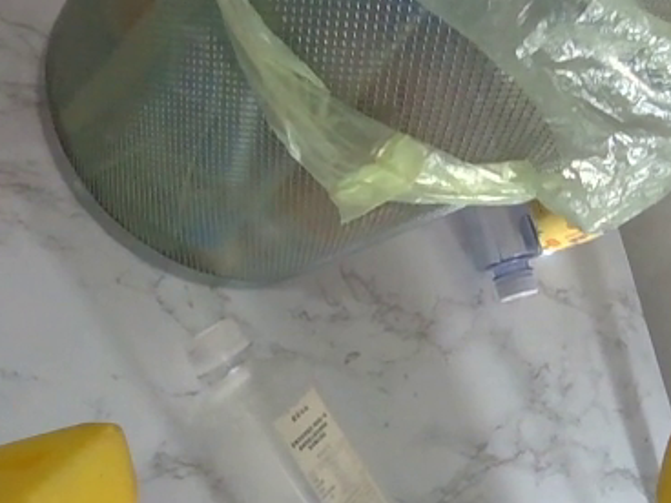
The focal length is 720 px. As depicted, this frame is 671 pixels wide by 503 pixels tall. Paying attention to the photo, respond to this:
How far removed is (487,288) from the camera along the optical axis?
584 mm

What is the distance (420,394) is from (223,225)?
216 millimetres

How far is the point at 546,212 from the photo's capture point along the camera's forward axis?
1.999ft

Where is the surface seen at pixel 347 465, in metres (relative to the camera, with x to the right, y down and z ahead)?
(0.007, 0.109, 0.366)

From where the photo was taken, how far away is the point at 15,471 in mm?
81

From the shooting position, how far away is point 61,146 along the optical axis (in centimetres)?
39.1

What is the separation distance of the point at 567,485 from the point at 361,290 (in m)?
0.244

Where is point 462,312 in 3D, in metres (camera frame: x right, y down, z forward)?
(0.100, 0.048, 0.554)

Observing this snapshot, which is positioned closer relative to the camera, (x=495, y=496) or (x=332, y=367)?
(x=332, y=367)

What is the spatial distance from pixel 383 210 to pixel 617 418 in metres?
0.443

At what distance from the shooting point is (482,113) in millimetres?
232

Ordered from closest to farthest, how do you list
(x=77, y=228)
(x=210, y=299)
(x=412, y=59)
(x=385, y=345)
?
1. (x=412, y=59)
2. (x=77, y=228)
3. (x=210, y=299)
4. (x=385, y=345)

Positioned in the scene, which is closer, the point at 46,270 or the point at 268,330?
the point at 46,270

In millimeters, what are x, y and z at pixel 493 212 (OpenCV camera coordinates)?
(140, -35, 623)

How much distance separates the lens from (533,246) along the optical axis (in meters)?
0.568

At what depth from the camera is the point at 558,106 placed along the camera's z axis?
0.195 meters

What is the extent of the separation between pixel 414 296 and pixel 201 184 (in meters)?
0.236

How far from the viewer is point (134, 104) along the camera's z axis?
1.055 feet

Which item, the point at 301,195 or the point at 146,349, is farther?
the point at 146,349

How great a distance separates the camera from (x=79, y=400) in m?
0.354

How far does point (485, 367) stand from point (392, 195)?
31.5cm

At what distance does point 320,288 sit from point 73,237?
0.160 m

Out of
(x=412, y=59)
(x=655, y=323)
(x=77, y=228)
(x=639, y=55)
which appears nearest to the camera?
(x=639, y=55)
